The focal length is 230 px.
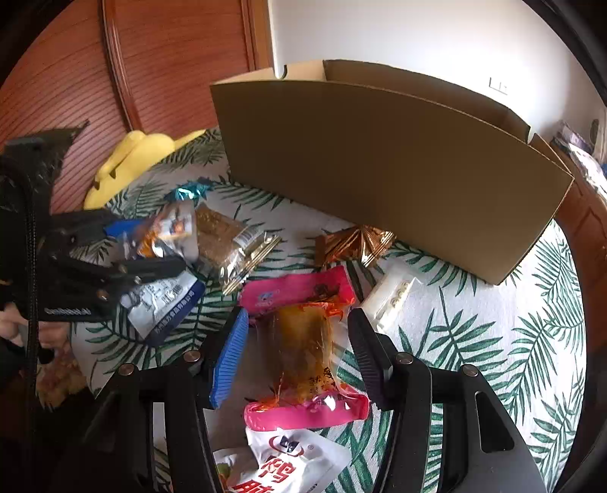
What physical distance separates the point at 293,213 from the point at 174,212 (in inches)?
4.24

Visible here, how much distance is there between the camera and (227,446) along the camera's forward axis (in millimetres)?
98

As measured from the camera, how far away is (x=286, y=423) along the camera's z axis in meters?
0.096

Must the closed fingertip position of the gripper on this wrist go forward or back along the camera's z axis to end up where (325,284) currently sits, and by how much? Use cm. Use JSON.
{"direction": "forward", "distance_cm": 2.6}

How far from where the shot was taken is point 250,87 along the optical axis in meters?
0.150

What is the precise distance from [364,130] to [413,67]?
1.863m

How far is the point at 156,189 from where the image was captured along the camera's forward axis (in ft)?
0.908

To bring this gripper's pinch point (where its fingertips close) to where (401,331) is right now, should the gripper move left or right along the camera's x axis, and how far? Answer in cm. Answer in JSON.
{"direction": "right", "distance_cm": 6.9}

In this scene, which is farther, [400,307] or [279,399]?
[400,307]

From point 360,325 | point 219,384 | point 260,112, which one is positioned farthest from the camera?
point 260,112

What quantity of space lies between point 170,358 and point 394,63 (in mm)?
2043

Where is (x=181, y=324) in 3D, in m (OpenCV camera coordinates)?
(-0.085, 0.054, 0.152)

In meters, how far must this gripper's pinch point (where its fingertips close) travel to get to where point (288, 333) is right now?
0.018

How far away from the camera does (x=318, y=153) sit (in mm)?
169

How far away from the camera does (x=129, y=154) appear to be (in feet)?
1.695

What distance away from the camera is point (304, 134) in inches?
6.36

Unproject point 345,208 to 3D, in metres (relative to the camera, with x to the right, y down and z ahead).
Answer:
(0.041, -0.038, 0.197)

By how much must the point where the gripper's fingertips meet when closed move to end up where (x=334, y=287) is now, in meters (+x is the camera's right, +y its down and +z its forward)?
(0.023, -0.013, 0.023)

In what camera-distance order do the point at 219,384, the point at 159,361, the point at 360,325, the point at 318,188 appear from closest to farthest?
the point at 219,384
the point at 360,325
the point at 159,361
the point at 318,188

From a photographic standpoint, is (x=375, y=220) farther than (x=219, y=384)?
Yes

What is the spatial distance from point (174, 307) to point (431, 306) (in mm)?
191

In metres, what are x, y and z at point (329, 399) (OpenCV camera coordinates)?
(0.016, 0.074, 0.099)

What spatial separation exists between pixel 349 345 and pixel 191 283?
4.95 inches

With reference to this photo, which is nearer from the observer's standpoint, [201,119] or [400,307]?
[400,307]

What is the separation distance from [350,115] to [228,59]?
109.0 cm

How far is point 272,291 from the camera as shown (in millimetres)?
158

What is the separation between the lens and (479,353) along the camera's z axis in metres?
0.118
